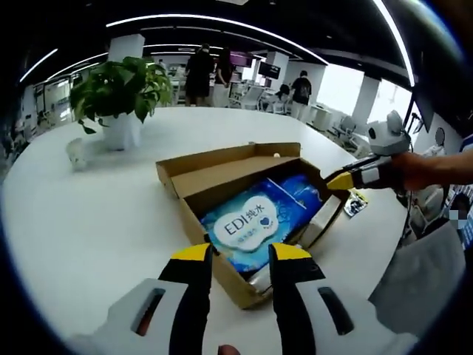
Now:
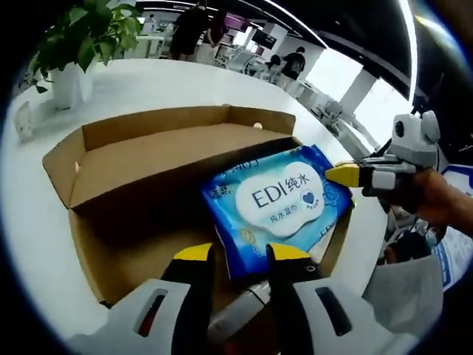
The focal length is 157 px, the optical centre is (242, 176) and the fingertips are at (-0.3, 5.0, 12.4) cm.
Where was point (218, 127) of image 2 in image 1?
[250, 159]
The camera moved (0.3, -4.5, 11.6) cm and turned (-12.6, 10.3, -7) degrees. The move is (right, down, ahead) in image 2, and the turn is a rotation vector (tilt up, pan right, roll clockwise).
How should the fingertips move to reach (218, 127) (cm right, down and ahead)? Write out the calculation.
Same point in image 1: (250, 159)
Lens distortion: small
With the camera's turn undone = (250, 159) rotated by (12.6, -10.3, 7) degrees = (226, 122)
Shift in x = 226 − 218 = 8 px, too small to triangulate
Depth by eye ≈ 26.8 cm
Right of the camera ≈ -4.2 cm
Down from the camera ≈ -8.7 cm
From the fingertips = (right, down, depth) − fingertips = (-4.2, -8.7, 26.8) − (-0.3, 5.0, 12.4) = (-3.9, -13.7, 14.4) cm
Between the fingers? no
